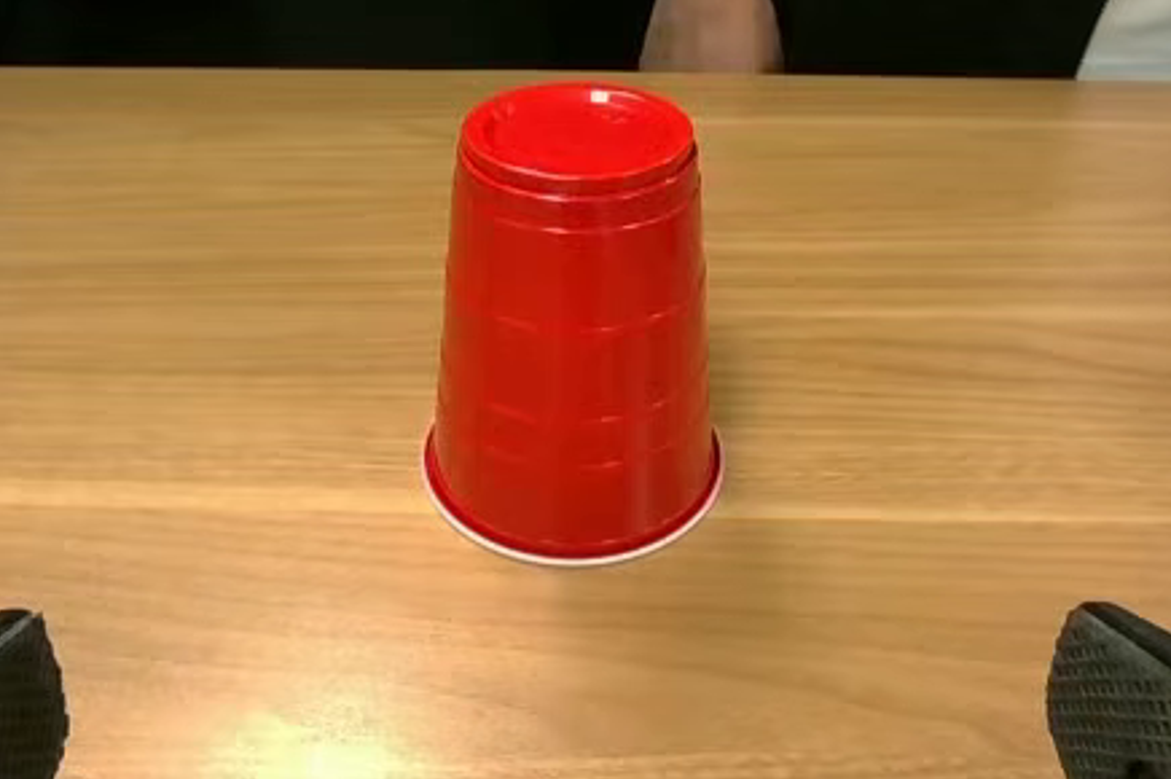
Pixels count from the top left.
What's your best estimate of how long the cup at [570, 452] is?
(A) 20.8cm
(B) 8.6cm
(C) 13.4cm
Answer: C
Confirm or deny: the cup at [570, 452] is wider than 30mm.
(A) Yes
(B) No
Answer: A
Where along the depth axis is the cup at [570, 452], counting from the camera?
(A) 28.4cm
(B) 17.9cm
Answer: A
